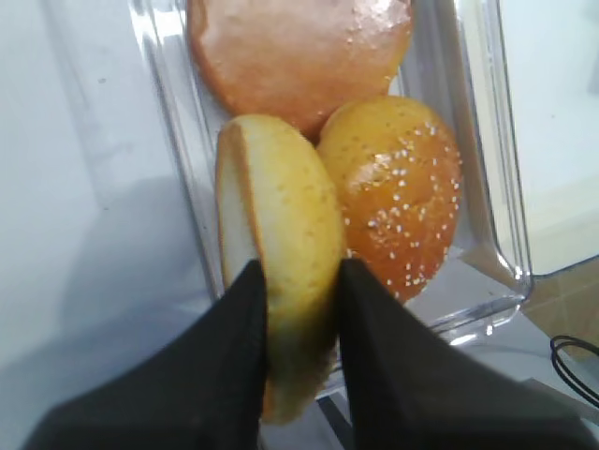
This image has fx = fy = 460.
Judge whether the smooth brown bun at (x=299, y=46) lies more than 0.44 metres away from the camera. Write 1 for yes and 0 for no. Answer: 0
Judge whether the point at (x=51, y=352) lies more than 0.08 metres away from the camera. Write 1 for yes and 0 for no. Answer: 1
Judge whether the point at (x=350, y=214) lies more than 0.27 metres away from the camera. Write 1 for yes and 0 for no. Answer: 0
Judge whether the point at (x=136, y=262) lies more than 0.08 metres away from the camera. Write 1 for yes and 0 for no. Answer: 1
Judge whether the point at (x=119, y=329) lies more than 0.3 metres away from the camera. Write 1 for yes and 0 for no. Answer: 0
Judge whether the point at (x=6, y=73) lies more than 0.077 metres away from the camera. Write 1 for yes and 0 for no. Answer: 1
